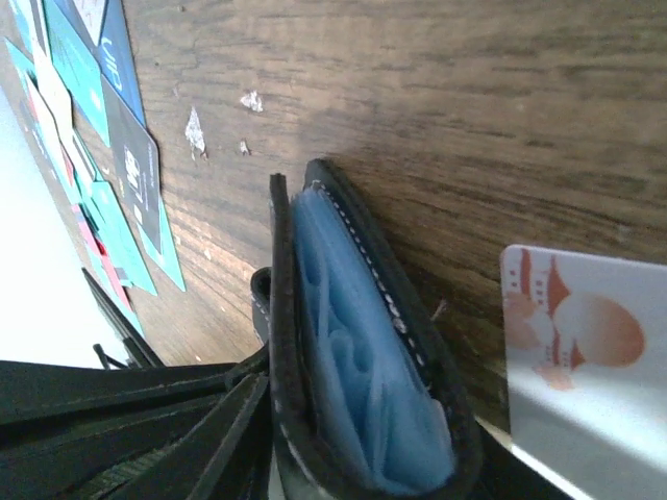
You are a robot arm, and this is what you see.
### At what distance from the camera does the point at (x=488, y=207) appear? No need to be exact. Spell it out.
seven centimetres

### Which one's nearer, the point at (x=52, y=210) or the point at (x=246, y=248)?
the point at (x=246, y=248)

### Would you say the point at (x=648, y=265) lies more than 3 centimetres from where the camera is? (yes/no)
yes

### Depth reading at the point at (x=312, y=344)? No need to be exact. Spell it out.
seven centimetres

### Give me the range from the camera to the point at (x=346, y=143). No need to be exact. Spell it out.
nine centimetres

